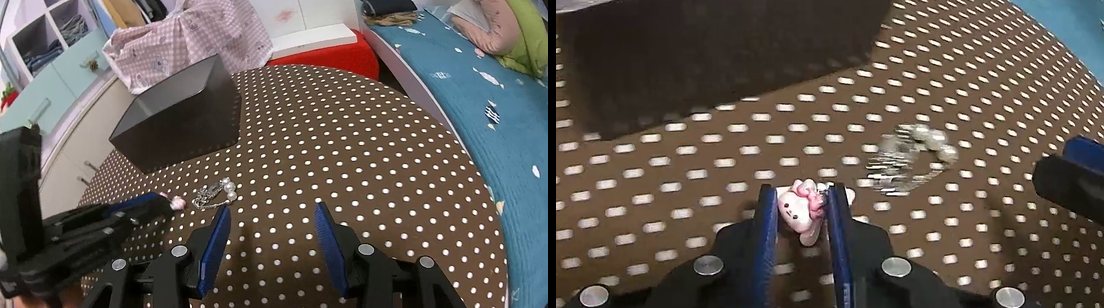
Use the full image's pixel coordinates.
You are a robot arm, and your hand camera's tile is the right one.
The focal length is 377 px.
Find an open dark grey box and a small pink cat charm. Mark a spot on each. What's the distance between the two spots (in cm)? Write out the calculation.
Open dark grey box: pixel (729, 34), depth ≈ 13.1 cm
Small pink cat charm: pixel (799, 212), depth ≈ 12.9 cm
Offset across the image ≈ 6.8 cm
Depth offset = 13.1 - 12.9 = 0.2 cm
Total distance = sqrt(offset across the image^2 + depth offset^2) = sqrt(6.8^2 + 0.2^2) = 6.8 cm
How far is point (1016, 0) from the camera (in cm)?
90.2
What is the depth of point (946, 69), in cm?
20.8
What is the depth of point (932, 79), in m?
0.20
